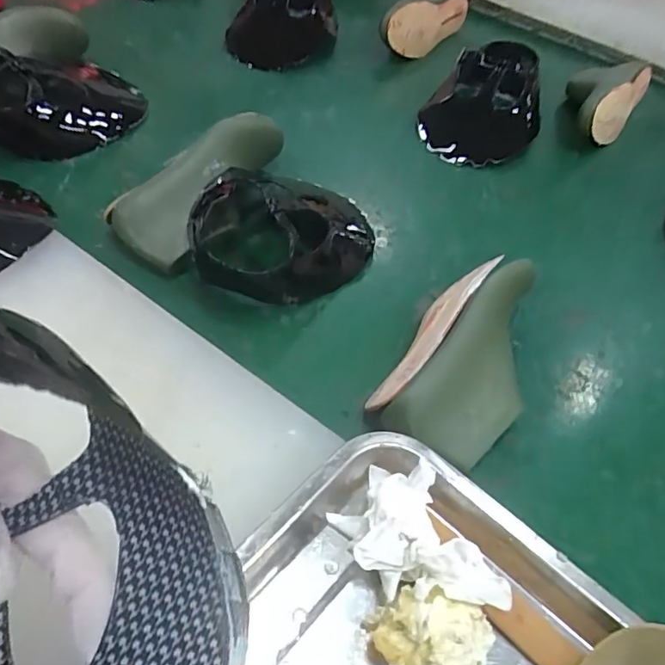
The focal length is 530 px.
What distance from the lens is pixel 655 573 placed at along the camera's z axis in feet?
1.230

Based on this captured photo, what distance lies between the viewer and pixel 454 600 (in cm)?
27.0

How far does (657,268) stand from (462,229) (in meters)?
0.207

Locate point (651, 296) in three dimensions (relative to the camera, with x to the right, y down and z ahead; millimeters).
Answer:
(323, -36, 548)

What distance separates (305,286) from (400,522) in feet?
0.849

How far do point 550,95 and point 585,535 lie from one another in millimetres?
673

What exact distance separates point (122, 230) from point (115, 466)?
1.170 feet

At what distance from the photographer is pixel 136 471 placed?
7.70 inches

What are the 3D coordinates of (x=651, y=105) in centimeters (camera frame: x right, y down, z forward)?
(46.7, -33.2, 80.3)

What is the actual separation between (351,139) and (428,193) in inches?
5.55

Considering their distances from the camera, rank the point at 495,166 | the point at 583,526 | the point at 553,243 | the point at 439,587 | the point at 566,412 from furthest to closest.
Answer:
1. the point at 495,166
2. the point at 553,243
3. the point at 566,412
4. the point at 583,526
5. the point at 439,587

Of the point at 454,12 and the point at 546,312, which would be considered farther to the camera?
the point at 454,12

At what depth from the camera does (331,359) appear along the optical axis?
46.3 cm

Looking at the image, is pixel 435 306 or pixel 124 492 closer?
pixel 124 492

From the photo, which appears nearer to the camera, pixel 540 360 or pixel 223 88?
pixel 540 360

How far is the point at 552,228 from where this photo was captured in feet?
1.936

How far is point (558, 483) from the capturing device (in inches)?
16.06

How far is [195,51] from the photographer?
828 mm

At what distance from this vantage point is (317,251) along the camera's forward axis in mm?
491

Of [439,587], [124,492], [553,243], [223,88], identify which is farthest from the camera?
[223,88]

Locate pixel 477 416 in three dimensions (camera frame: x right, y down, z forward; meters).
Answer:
(0.109, 0.064, 0.402)

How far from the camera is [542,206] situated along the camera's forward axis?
61.1 centimetres

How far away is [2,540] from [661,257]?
2.070ft
